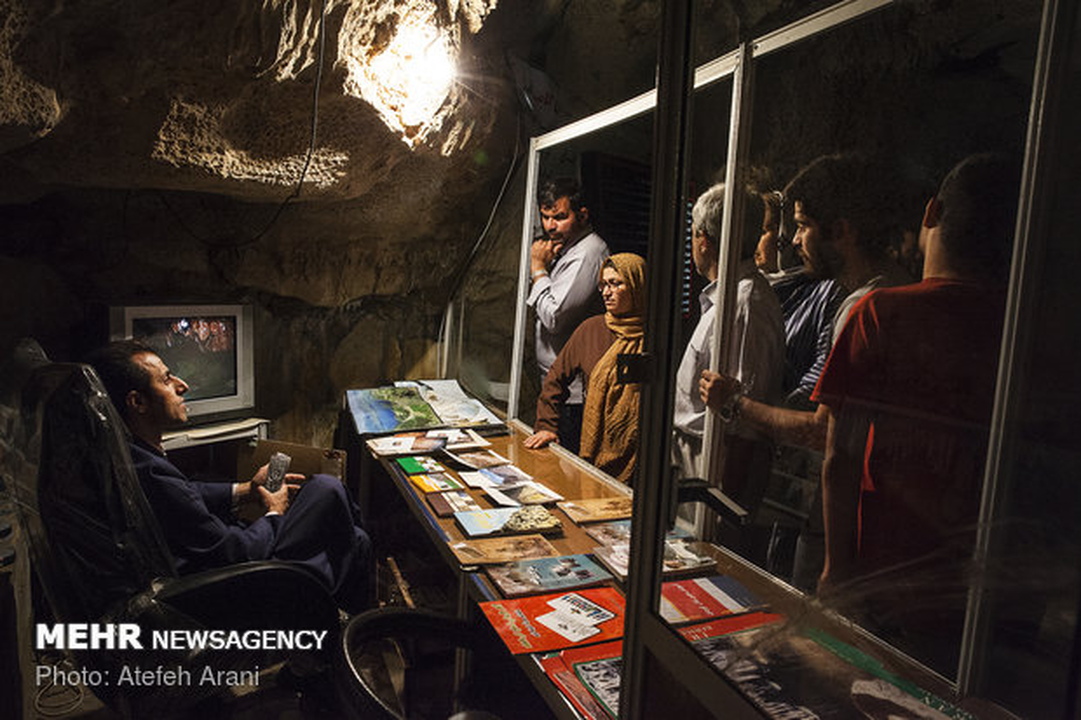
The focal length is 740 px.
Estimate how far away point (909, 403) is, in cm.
83.8
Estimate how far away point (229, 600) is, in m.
1.914
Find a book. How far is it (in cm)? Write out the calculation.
Pixel: (557, 619)
Endpoints: (492, 624), (623, 612)
Size in pixels = √((623 - 492)² + (624 - 612)²) = 132 px
Real size ≈ 28.4 cm
Depth = focal length · real size / size in pixels = 740 · 28.4 / 132 = 159.2 cm
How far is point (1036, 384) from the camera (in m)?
0.763
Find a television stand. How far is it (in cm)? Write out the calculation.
Pixel: (215, 433)
Endpoints: (163, 441), (269, 424)
Size in pixels = √((269 - 163)² + (441 - 424)²) = 107 px
Real size ≈ 45.1 cm
Depth = focal length · real size / size in pixels = 740 · 45.1 / 107 = 311.9 cm
